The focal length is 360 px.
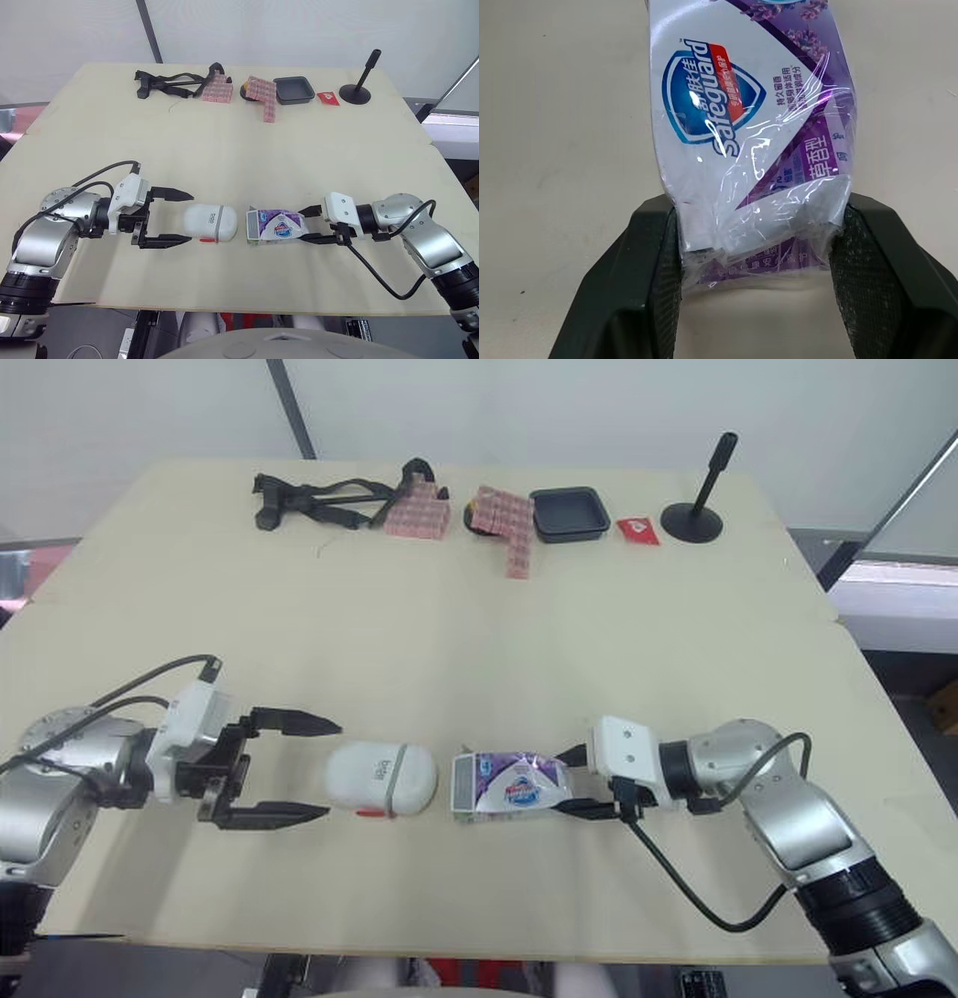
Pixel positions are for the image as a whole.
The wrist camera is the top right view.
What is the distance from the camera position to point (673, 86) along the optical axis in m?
0.100

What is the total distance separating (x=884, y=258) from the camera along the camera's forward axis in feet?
0.215

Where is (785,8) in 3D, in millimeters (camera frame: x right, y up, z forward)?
(21, 55, 113)

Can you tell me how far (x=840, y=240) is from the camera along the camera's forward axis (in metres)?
0.087

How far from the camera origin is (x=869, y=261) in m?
0.071

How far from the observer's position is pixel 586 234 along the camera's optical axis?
0.108 metres

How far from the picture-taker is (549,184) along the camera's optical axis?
4.56 inches

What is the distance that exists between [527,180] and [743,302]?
0.079m

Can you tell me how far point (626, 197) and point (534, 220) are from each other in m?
0.029

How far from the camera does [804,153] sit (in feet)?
0.294

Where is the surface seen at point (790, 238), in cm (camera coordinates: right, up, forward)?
(1.7, -1.4, 8.6)

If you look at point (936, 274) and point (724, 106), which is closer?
point (936, 274)

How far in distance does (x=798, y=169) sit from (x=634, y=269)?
0.150 ft

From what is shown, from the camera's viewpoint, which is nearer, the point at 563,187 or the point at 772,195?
the point at 772,195

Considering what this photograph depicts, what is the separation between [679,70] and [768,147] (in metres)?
0.034

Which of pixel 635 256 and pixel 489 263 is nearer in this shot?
pixel 635 256

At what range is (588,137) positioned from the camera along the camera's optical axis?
0.405 feet
